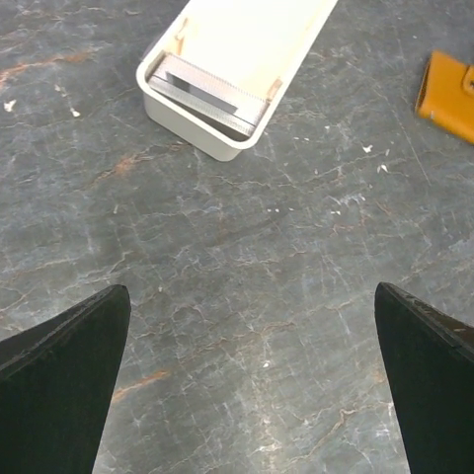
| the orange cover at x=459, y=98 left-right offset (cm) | right by 22.0 |
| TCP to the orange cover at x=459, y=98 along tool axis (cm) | 31.7 |
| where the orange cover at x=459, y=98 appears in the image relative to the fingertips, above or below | above |
